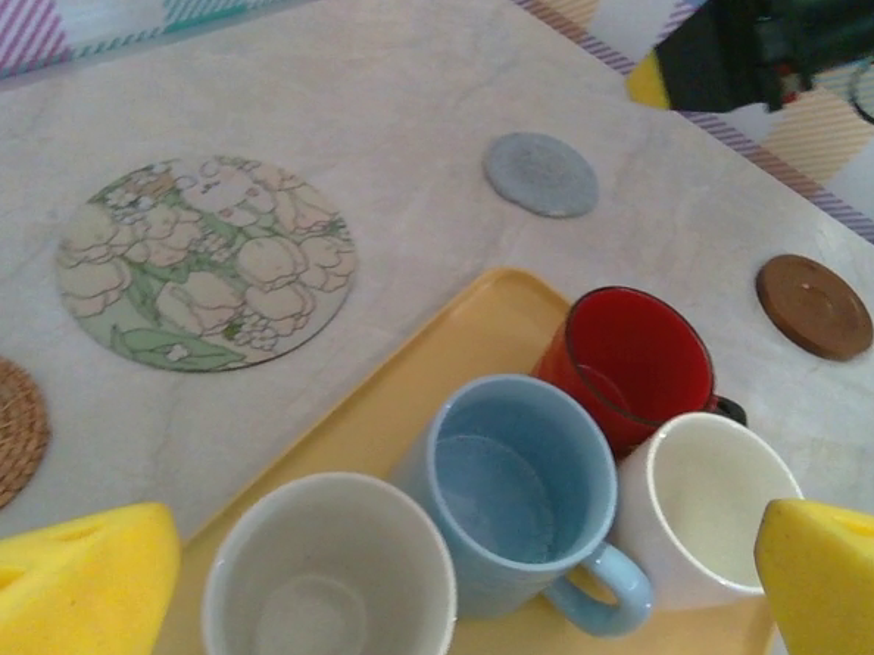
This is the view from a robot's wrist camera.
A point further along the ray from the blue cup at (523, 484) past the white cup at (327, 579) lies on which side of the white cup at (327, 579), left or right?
left
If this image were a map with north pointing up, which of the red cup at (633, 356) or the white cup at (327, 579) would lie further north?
the red cup
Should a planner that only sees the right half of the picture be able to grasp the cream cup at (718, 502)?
yes
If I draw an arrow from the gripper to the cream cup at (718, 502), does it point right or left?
right
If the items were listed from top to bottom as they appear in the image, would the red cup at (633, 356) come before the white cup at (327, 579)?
yes
